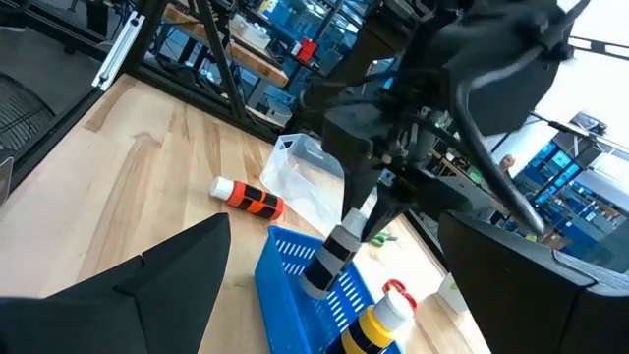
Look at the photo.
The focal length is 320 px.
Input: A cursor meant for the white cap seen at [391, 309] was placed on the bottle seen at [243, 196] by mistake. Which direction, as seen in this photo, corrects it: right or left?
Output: right
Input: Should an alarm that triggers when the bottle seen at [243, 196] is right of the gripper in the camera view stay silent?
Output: yes
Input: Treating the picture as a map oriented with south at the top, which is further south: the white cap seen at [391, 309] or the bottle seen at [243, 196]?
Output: the bottle
